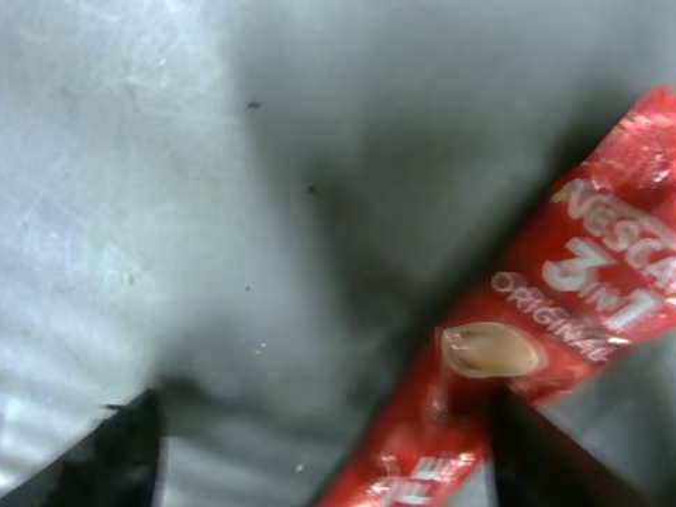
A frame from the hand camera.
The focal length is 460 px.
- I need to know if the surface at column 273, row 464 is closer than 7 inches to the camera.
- yes
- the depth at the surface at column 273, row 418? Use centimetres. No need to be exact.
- 10 centimetres
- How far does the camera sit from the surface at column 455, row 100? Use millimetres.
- 73 millimetres
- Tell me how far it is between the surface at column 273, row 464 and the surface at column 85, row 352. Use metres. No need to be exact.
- 0.05 metres
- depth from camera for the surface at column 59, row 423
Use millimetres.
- 103 millimetres
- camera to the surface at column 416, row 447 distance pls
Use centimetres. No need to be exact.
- 9 centimetres
